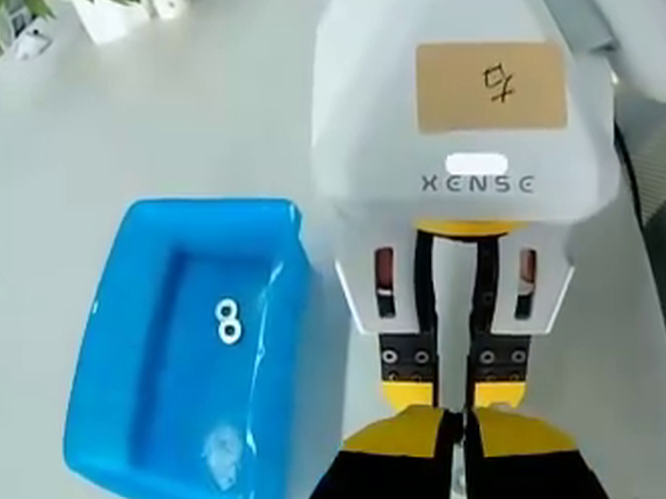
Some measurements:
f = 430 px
Input: How far is it from the spot at pixel [644, 415] over to the spot at pixel [159, 441], in millimetres? Number only.
Output: 277
Input: distance from camera to the spot at pixel [630, 383], in millimetres? Number only.
Output: 183
Input: Estimate the distance that separates the spot at pixel [520, 77] and the spot at pixel [356, 295]. Report lengths in millimetres. Number only.
Output: 107
Input: From this vantage point, how far off is the spot at pixel [520, 77], in millimetres? Number only.
Output: 61
